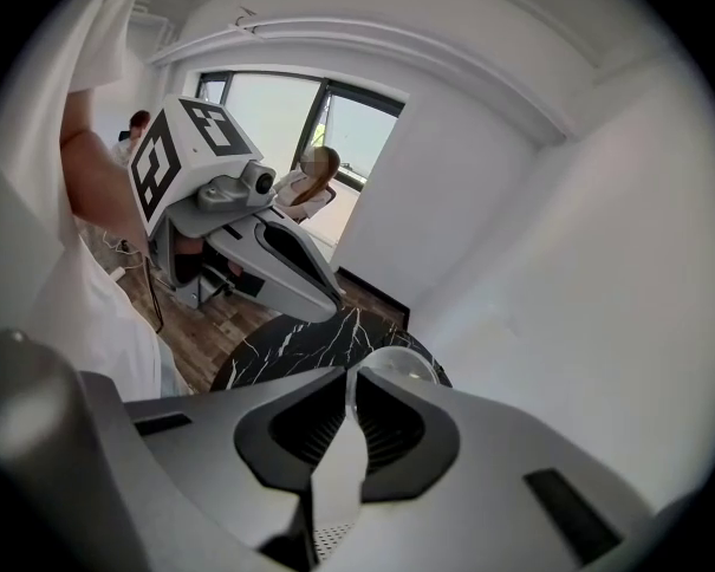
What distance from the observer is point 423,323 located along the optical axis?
4.893 ft

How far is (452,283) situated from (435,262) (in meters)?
0.286

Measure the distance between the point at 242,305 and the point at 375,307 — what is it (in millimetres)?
1269

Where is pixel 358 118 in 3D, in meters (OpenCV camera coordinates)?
(0.012, -1.646, 1.375)

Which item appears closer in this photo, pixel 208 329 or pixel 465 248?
pixel 208 329

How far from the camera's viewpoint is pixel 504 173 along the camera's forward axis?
0.993 meters

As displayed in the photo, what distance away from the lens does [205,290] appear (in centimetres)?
11.2

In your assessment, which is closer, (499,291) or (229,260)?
(229,260)

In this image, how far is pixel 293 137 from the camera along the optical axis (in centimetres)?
158.1

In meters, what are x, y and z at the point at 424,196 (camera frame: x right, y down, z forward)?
(0.552, -0.730, 1.325)

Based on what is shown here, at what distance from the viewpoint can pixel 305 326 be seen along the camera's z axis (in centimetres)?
56.5

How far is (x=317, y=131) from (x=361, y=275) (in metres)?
1.727

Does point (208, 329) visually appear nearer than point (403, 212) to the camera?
Yes

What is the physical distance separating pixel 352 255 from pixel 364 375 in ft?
5.941

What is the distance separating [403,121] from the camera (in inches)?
41.56

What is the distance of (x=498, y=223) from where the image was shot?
1.076 metres

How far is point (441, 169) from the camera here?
1166mm
